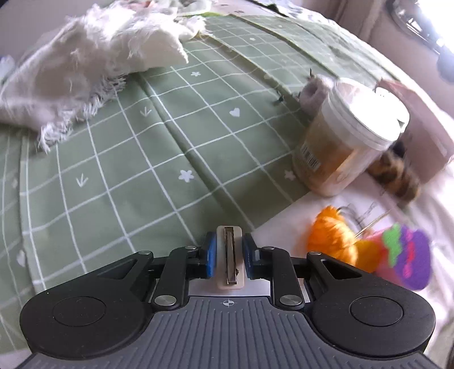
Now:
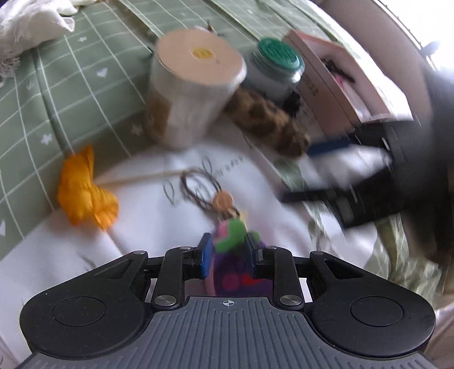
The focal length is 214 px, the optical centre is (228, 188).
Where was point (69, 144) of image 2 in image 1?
[221, 184]
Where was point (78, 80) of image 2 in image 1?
[210, 115]
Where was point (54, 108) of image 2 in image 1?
[188, 141]
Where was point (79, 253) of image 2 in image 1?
hidden
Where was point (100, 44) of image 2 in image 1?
[220, 82]
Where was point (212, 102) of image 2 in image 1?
[381, 152]
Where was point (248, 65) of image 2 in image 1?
hidden
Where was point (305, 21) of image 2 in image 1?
[373, 65]
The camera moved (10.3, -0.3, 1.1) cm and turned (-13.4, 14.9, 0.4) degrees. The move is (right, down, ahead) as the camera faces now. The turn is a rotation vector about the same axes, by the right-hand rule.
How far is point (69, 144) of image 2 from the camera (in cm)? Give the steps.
Match in image 1: (221, 184)
Lens distortion: too large to triangulate
Estimated depth ≈ 16.7 cm
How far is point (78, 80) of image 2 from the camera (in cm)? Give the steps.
Match in image 1: (210, 115)
Lens distortion: too large to triangulate
Estimated depth ≈ 18.4 cm
